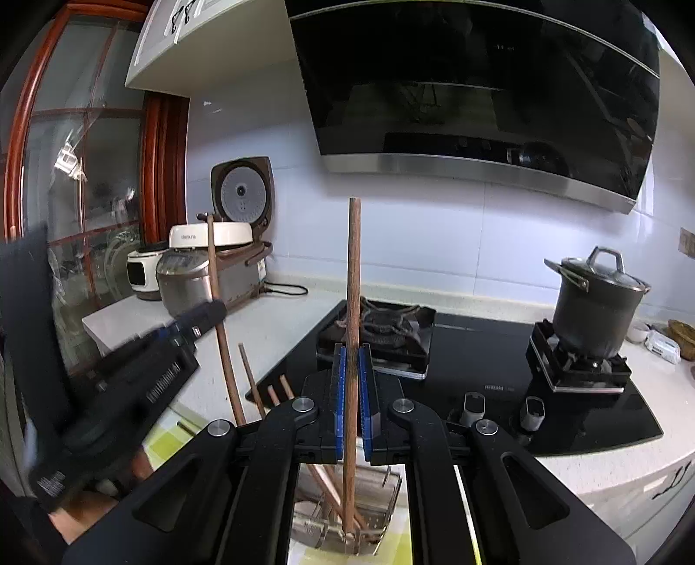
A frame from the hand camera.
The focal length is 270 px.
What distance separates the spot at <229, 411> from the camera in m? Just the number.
0.359
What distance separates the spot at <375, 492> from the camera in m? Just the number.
0.235
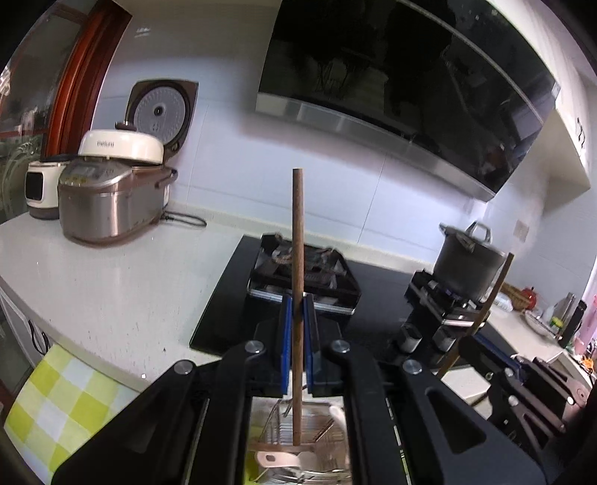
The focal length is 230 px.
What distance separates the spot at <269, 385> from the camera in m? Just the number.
0.065
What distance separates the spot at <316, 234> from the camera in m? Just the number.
0.781
